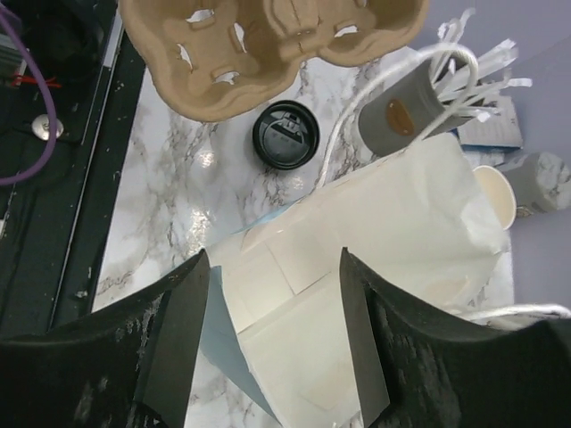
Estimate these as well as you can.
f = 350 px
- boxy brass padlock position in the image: no boxy brass padlock in view
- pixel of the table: (170,205)
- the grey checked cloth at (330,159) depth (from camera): no grey checked cloth in view
